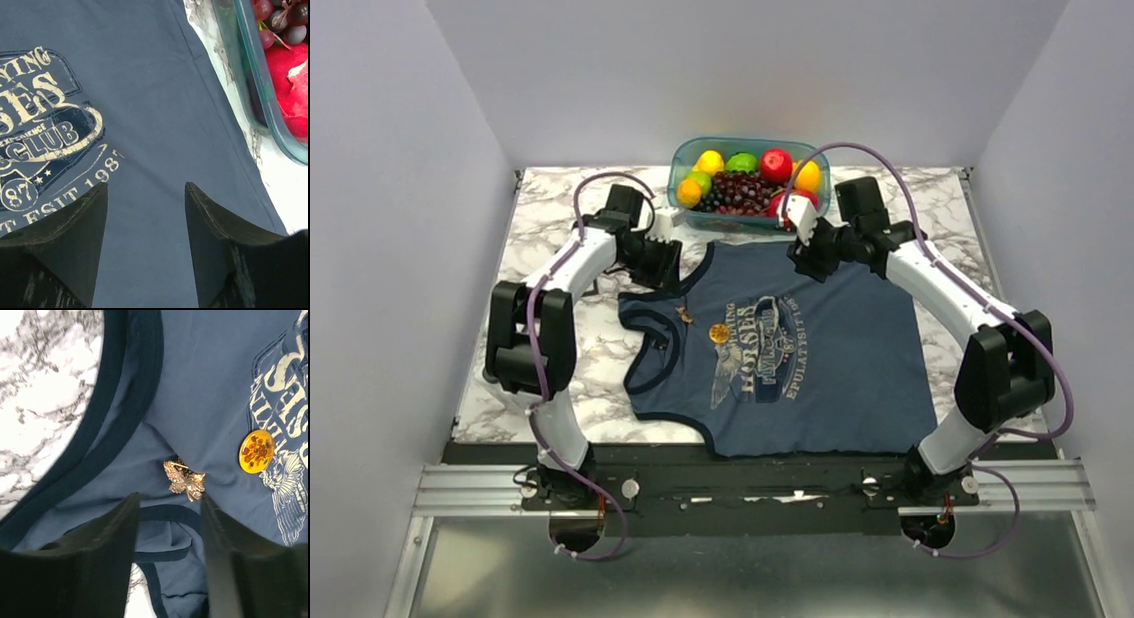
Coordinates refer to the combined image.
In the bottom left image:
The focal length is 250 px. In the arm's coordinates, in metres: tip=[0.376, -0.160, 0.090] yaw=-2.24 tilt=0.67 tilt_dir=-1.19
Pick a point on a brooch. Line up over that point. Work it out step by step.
Brooch: at (184, 480)
Going straight down, the gripper lands at: (143, 467)
Gap right in the image ≈ 0.029 m
Gap up in the image ≈ -0.010 m
Image right, in the arm's axes = (cos(yaw), sin(yaw)) = (cos(-2.24), sin(-2.24)) = (-0.620, -0.784)
Image up, in the arm's axes = (-sin(yaw), cos(yaw)) = (0.784, -0.620)
Move = gap right × image right + gap up × image up = 0.029 × (-0.620, -0.784) + (-0.010) × (0.784, -0.620) = (-0.026, -0.017) m
New position = tip + move = (0.376, -0.160) + (-0.026, -0.017) = (0.350, -0.177) m
Length of the move = √((-0.026)² + (-0.017)²) = 0.031 m
Lined up before moving (within 0.02 m)? 0.031 ≥ 0.02, so no
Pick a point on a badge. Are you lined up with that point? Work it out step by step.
Badge: at (256, 451)
Going straight down, the gripper lands at: (143, 467)
Gap right in the image ≈ 0.111 m
Gap up in the image ≈ 0.003 m
Image right, in the arm's axes = (cos(yaw), sin(yaw)) = (cos(-2.24), sin(-2.24)) = (-0.620, -0.784)
Image up, in the arm's axes = (-sin(yaw), cos(yaw)) = (0.784, -0.620)
Move = gap right × image right + gap up × image up = 0.111 × (-0.620, -0.784) + 0.003 × (0.784, -0.620) = (-0.066, -0.089) m
New position = tip + move = (0.376, -0.160) + (-0.066, -0.089) = (0.310, -0.249) m
Length of the move = √((-0.066)² + (-0.089)²) = 0.111 m
Lined up (within 0.02 m)? 0.111 ≥ 0.02, so no
